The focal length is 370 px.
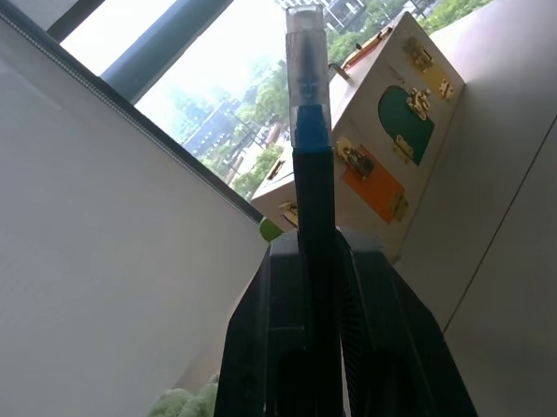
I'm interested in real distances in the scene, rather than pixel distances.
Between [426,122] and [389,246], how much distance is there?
15.6 centimetres

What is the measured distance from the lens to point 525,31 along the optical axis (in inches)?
16.39

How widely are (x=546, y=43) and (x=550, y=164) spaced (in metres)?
0.19

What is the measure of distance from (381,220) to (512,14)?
36.8 centimetres

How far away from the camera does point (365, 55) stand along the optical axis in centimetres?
43.5

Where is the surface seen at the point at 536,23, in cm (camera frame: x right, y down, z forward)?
(29.0, -20.8, 40.5)

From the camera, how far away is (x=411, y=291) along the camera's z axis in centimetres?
6.8

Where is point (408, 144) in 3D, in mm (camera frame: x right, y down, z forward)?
(134, -66, 377)

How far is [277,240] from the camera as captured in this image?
0.09 meters

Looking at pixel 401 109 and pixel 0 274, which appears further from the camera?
pixel 0 274

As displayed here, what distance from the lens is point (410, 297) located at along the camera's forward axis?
67 millimetres

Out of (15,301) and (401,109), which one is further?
(15,301)

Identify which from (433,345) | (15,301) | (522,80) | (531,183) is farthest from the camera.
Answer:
(15,301)

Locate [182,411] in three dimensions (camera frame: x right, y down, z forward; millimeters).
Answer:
(-76, 161, 292)

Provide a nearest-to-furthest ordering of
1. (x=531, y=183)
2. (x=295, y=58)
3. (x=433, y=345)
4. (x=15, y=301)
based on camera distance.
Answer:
(x=433, y=345)
(x=295, y=58)
(x=531, y=183)
(x=15, y=301)

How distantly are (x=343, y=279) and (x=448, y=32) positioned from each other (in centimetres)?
68.6

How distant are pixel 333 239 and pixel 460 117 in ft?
1.29

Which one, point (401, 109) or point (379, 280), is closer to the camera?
point (379, 280)

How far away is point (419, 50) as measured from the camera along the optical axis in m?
0.42

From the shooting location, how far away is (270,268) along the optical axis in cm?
7.4

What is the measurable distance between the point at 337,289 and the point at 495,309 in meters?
0.19

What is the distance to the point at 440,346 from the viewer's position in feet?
0.20

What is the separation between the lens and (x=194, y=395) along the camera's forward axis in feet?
1.01
